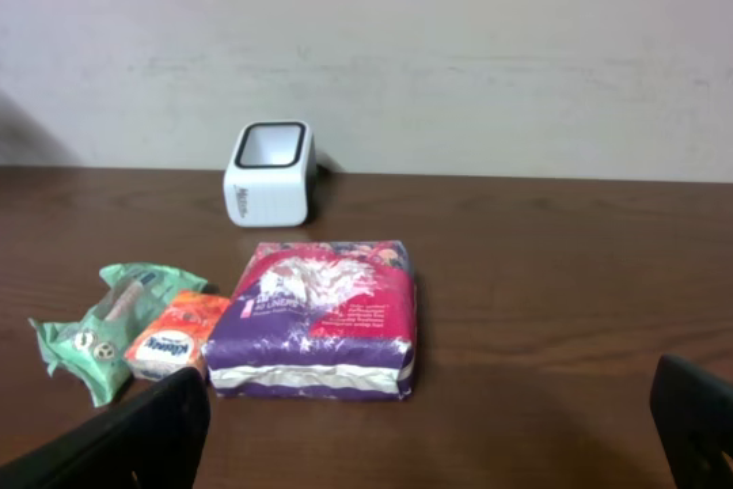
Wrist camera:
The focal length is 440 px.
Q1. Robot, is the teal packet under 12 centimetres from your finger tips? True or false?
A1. false

